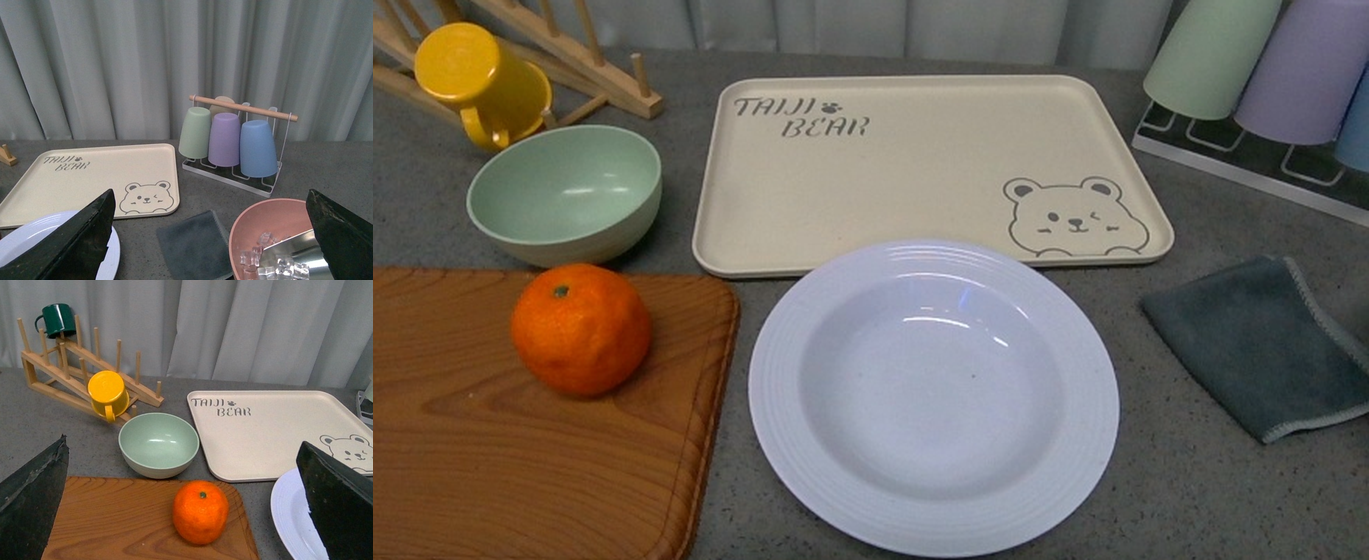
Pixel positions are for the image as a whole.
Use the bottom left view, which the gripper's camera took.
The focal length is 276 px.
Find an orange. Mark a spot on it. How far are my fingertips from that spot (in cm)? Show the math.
Where the fingertips would meet: pixel (183, 449), depth ≈ 10.2 cm
Orange: pixel (202, 512), depth ≈ 32.8 cm
Ahead = object depth - fingertip depth = 32.8 - 10.2 = 22.6 cm
Right of the fingertips ≈ 4.6 cm
Down from the fingertips ≈ 11.7 cm
Distance = √(ahead² + right² + down²) = √(22.6² + 4.6² + 11.7²) = 25.9 cm
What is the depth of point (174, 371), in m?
0.746
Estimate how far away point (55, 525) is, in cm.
36.7
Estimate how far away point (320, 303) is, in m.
0.632
